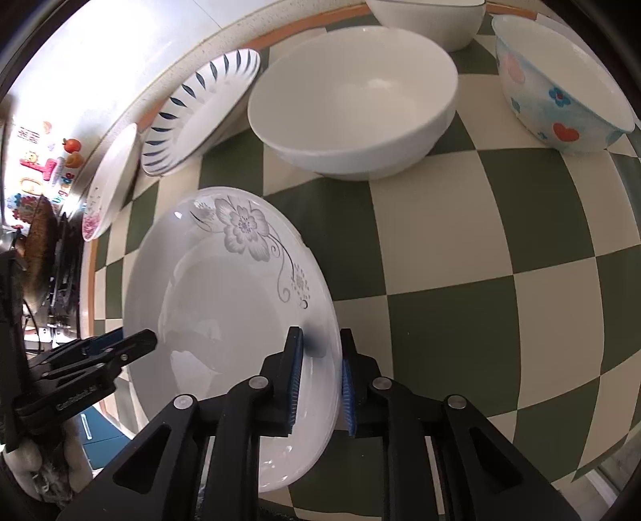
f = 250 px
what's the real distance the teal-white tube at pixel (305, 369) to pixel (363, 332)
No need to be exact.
Not in view
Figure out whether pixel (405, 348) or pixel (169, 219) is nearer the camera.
Pixel (405, 348)
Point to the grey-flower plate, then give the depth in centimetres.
(224, 313), 16 centimetres
